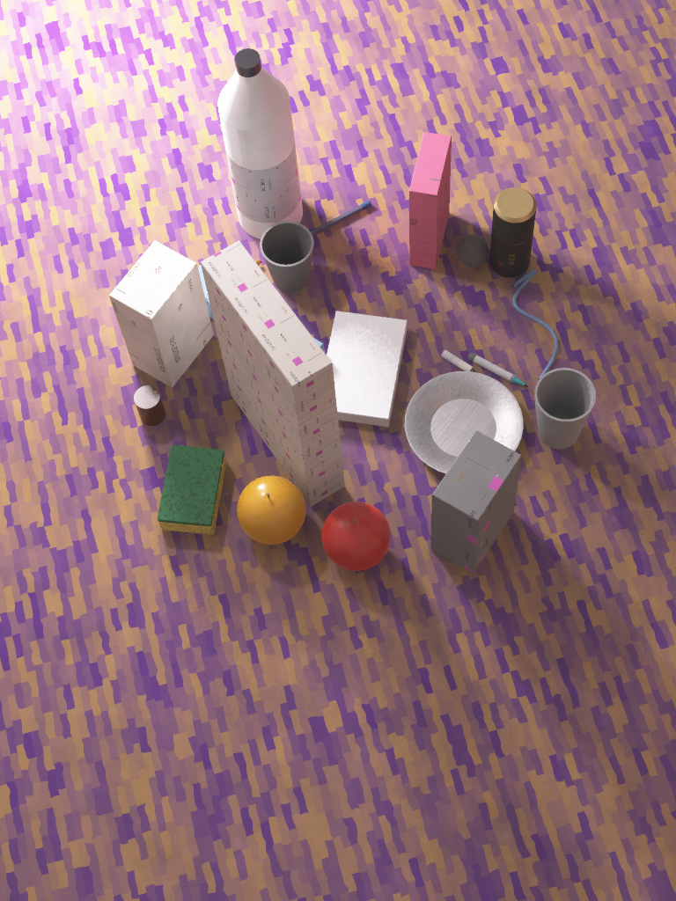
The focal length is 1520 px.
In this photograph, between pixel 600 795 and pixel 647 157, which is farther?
pixel 647 157

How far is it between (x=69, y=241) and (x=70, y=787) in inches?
29.30

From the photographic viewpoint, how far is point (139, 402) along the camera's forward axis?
1883mm

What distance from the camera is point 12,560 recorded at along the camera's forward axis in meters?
1.848

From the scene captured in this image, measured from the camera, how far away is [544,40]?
2165 mm

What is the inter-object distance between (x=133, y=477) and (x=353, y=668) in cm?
37.1

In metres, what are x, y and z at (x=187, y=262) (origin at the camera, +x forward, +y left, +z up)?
(1.825, 0.181, 0.226)

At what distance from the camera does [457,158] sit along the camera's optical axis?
2.082 metres

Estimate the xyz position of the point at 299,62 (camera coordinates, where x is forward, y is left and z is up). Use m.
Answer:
(2.169, 0.055, 0.555)

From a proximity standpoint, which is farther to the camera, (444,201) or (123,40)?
(123,40)

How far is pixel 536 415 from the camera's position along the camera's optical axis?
6.077 ft

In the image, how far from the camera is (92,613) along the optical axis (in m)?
1.813

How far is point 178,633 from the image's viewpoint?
5.897 feet

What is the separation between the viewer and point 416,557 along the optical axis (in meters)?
1.825

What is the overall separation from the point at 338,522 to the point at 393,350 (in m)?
0.270

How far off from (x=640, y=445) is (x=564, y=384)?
0.128 metres

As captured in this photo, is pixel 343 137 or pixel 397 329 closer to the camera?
pixel 397 329
